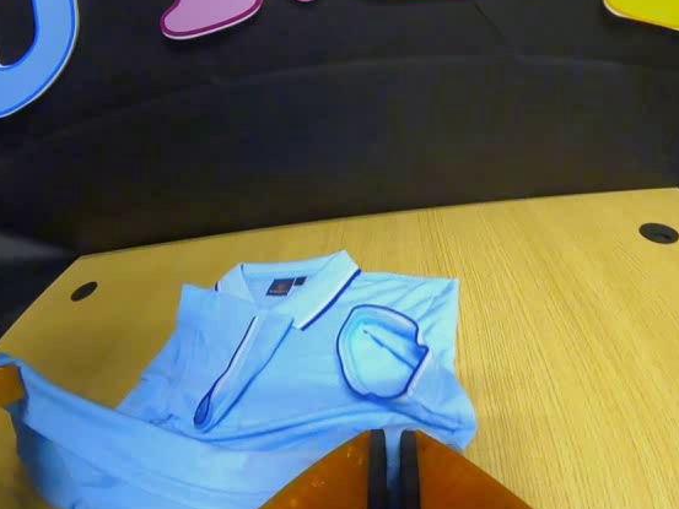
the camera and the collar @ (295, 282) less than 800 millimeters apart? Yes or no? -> Yes
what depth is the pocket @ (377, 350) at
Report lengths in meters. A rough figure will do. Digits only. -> 0.32
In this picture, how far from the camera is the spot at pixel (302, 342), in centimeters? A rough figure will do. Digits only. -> 35
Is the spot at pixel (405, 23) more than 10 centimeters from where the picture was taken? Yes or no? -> Yes
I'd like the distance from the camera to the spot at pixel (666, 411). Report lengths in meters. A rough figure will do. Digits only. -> 0.17
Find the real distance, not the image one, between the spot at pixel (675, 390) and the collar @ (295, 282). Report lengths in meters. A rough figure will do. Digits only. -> 0.40
